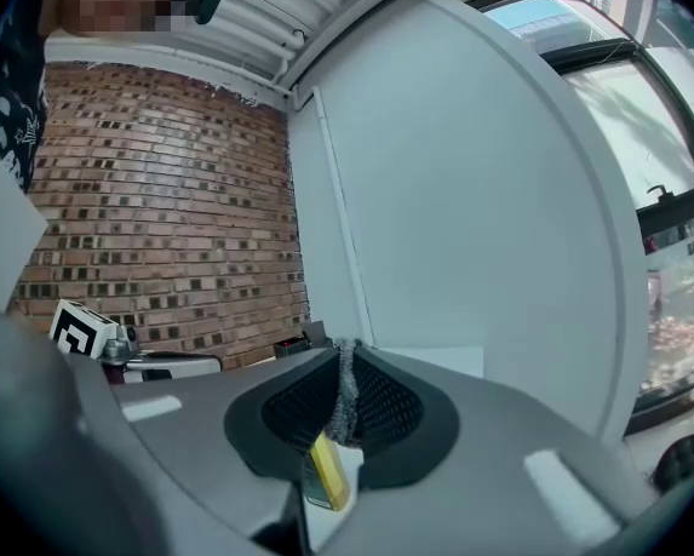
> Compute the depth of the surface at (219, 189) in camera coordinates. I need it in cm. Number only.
73.4
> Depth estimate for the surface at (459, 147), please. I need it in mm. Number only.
439
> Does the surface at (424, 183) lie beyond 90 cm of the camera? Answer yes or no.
No.
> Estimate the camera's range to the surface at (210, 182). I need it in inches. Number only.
27.4
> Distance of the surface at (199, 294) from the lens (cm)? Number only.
64.1
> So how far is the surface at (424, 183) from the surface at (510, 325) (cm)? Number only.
52.4
